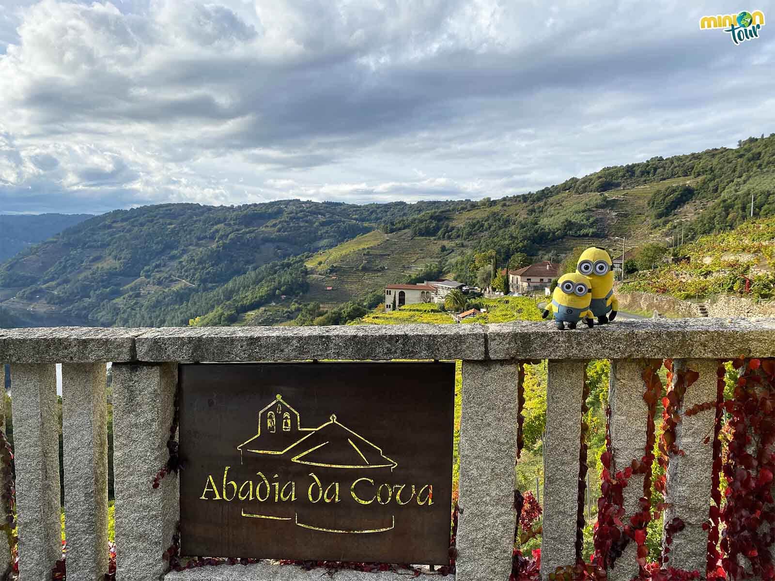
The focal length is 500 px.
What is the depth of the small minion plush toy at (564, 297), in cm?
266.8
